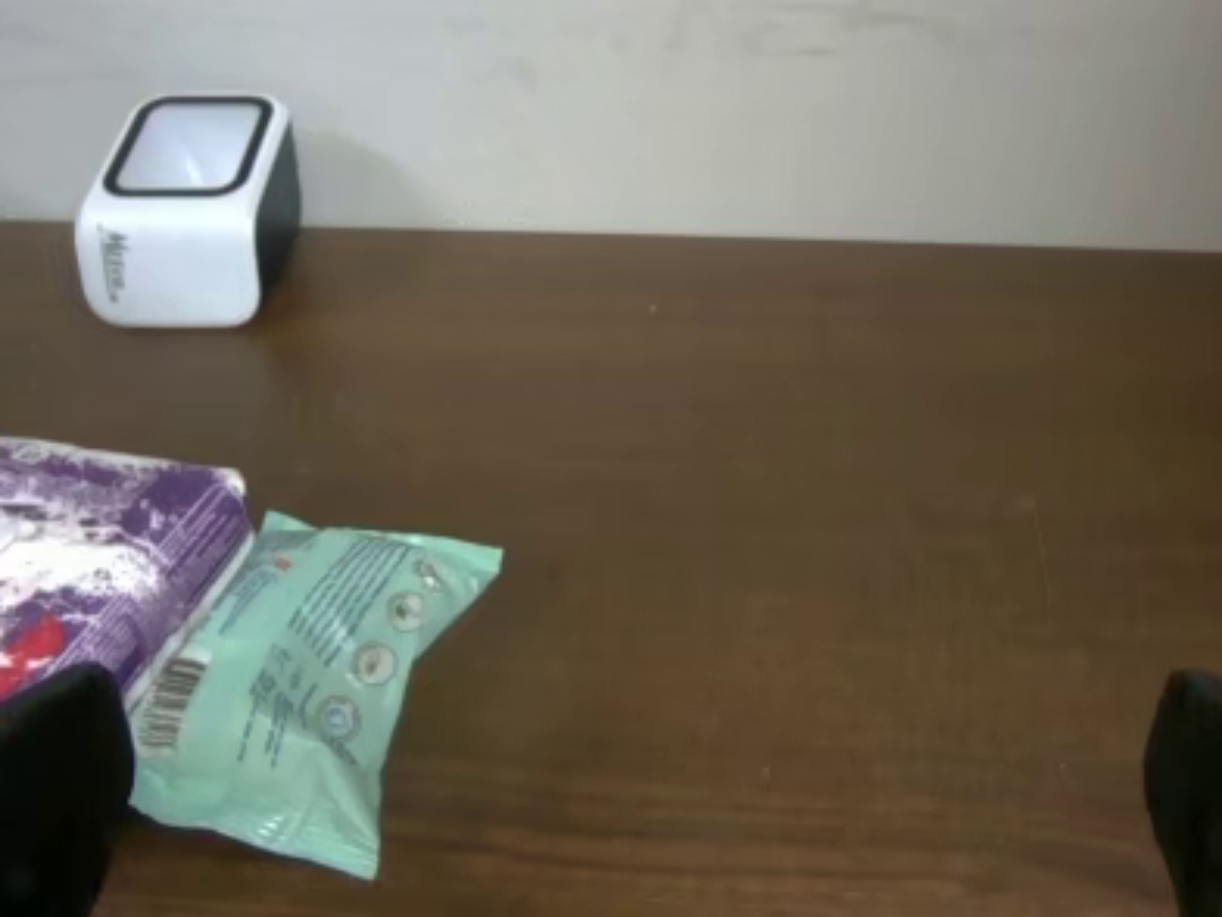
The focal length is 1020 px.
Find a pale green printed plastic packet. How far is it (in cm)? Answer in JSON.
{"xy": [266, 718], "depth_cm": 25.6}
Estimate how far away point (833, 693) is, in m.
0.319
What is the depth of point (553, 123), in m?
0.594
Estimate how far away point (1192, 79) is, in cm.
56.1
